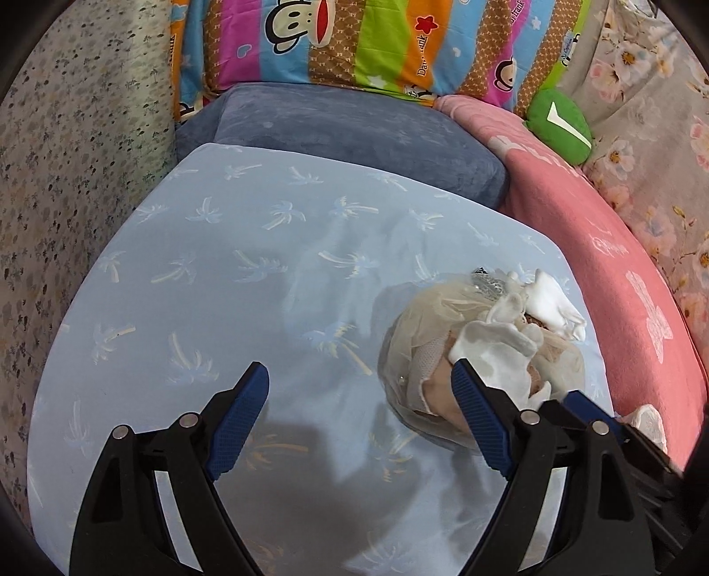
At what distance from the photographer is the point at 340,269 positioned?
254 millimetres

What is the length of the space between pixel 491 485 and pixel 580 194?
0.807 meters

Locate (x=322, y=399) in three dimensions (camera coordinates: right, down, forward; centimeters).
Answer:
(-2.8, 7.9, 18.3)

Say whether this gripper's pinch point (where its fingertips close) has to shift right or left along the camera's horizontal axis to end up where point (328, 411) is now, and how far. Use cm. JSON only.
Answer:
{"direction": "left", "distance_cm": 2.3}

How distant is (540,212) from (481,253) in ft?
1.220

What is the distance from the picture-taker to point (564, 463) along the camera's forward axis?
0.181 feet

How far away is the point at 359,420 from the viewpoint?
180mm

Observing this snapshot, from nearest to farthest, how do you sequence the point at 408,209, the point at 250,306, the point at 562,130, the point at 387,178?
1. the point at 250,306
2. the point at 408,209
3. the point at 387,178
4. the point at 562,130

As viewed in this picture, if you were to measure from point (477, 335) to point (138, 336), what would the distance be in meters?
0.257

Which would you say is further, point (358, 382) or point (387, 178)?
point (387, 178)

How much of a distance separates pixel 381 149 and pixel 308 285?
15.01 inches

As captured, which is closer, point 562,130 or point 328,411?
point 328,411

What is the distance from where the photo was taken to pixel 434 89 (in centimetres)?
73.5

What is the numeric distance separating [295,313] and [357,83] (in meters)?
0.786

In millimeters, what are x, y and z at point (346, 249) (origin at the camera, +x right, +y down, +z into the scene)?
(-15, -40, 271)

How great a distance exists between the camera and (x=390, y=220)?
314 mm

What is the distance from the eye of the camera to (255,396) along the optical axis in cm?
9.8

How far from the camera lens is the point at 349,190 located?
332 mm

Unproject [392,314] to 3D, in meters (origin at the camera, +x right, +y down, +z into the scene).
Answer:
(0.028, 0.022, 0.239)

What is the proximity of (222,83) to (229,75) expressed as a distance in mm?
34

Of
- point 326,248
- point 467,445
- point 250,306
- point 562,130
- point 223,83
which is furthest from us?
point 562,130

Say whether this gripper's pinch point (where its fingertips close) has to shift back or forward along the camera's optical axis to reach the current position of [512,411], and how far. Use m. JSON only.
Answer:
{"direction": "back", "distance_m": 0.055}

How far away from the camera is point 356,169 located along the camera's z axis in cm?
36.9

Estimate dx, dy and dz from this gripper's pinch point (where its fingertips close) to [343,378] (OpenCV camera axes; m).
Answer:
(-0.013, 0.031, 0.066)

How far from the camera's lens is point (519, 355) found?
14.9 centimetres

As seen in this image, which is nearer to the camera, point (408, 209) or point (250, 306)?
point (250, 306)

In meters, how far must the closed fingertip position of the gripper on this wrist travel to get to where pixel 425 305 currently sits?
0.075
